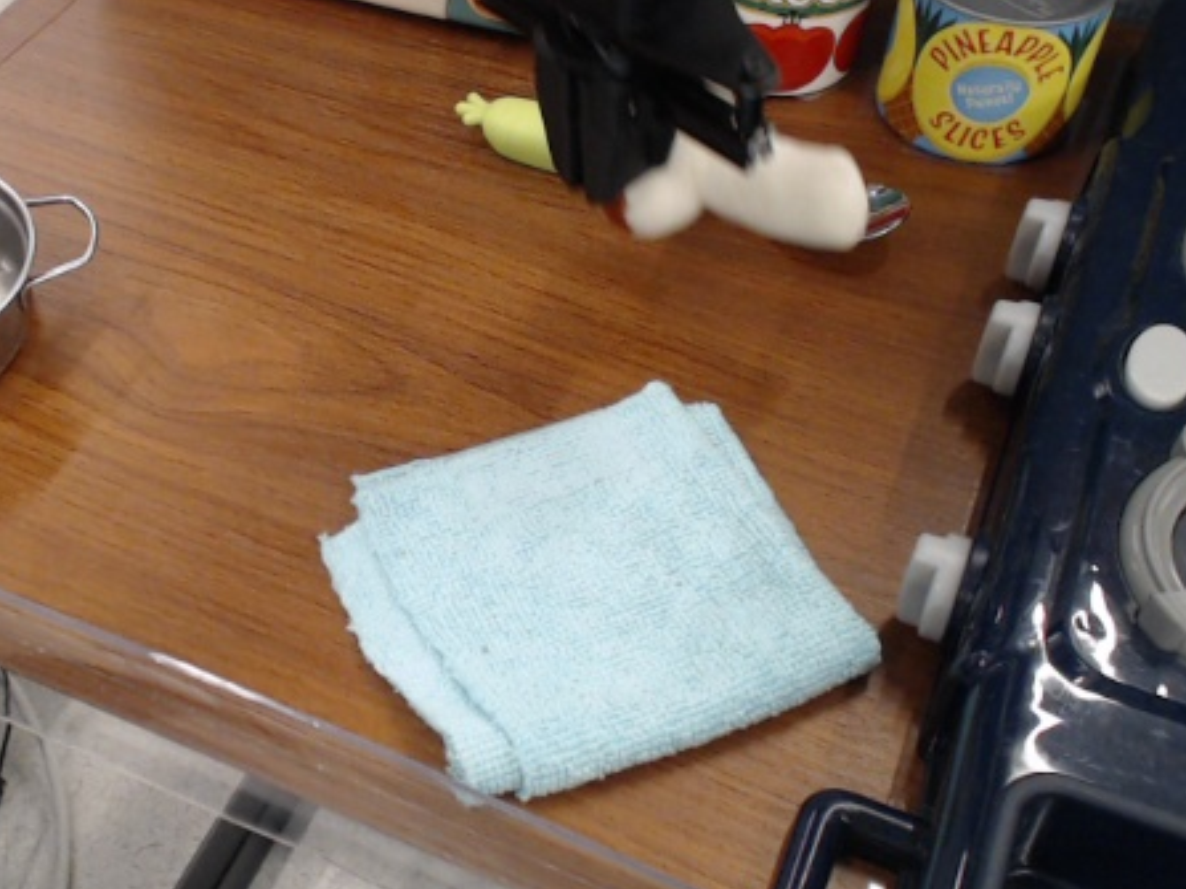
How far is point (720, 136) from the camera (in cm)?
40.3
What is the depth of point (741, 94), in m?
0.385
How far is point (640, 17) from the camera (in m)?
0.398
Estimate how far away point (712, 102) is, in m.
0.407
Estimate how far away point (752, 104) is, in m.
0.391
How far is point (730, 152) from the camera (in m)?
0.403
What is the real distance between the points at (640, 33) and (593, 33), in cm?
1.3
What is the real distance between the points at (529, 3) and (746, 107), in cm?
7.7
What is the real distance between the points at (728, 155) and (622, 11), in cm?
4.5
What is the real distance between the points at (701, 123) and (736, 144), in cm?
1.1
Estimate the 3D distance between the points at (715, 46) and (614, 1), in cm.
2.7
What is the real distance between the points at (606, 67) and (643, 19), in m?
0.026
